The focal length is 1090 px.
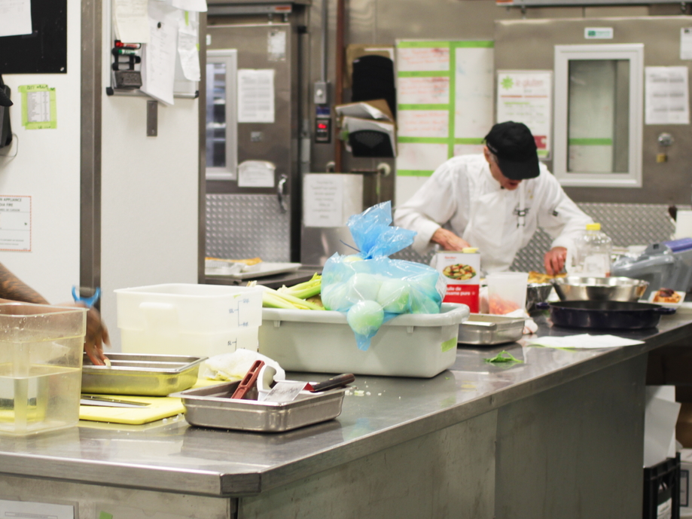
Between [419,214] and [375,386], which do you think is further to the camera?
[419,214]

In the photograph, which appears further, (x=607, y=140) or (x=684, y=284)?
(x=607, y=140)

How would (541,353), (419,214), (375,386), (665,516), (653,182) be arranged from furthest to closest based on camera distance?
(653,182), (419,214), (665,516), (541,353), (375,386)

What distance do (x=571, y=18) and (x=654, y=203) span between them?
3.90ft

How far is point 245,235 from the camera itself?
720 cm

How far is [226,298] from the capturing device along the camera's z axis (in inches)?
93.4

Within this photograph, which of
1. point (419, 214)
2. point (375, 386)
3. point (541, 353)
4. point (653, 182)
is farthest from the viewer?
point (653, 182)

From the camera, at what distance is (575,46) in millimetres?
6479

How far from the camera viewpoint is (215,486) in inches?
63.9

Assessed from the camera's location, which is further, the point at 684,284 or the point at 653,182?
the point at 653,182

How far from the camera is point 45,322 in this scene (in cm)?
185

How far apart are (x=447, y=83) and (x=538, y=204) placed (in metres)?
1.98

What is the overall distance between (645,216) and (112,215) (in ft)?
13.3

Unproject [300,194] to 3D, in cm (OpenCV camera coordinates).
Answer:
(-31, -43, 730)

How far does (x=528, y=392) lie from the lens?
8.61ft

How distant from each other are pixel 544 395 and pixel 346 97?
15.3 feet

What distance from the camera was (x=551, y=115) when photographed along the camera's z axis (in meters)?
6.56

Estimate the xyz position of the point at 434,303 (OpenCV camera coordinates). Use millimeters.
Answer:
(206, 103, 2599)

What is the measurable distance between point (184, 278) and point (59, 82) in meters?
0.84

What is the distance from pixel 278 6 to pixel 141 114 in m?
3.76

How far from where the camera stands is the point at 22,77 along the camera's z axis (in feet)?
10.7

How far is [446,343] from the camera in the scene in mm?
2652

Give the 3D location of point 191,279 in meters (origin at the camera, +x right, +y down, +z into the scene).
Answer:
(-0.54, 0.07, 3.77)
